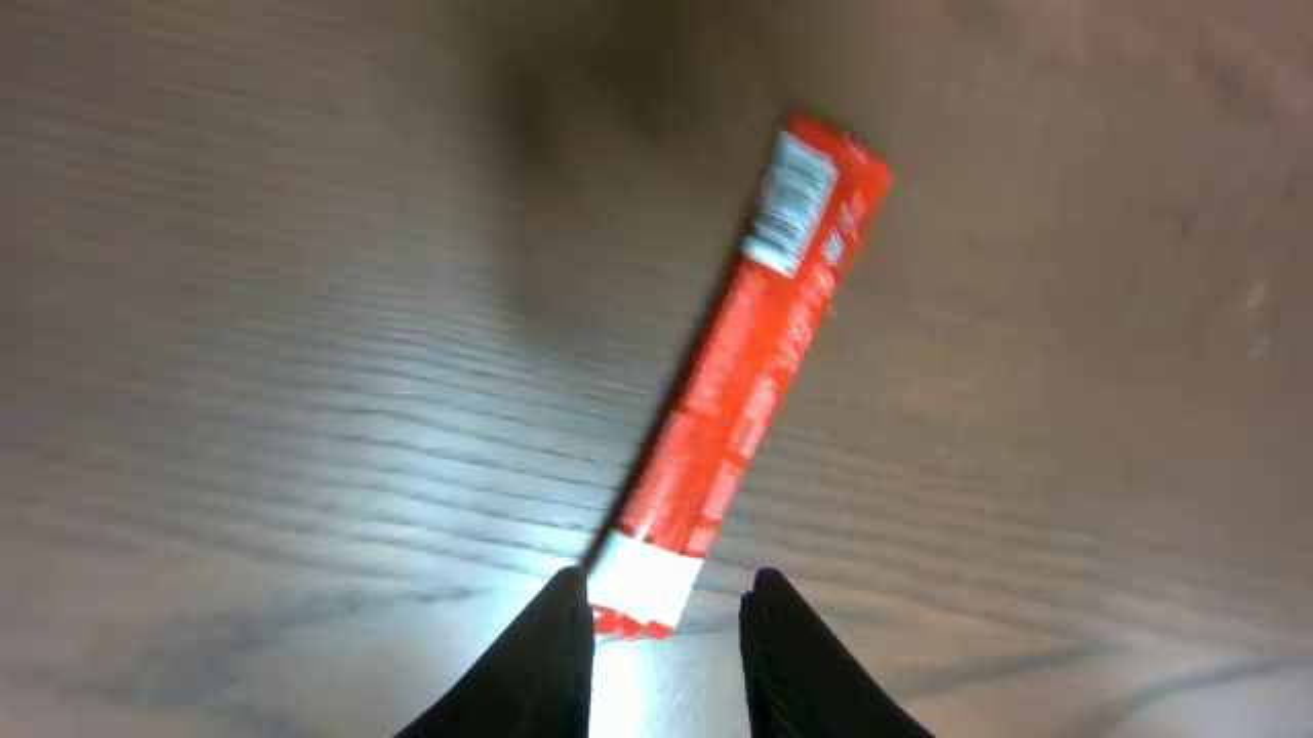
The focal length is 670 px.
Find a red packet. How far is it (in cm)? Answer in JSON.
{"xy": [827, 177], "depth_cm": 18.1}
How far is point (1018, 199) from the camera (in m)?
0.196
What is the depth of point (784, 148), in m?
0.181
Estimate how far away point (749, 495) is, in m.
0.203
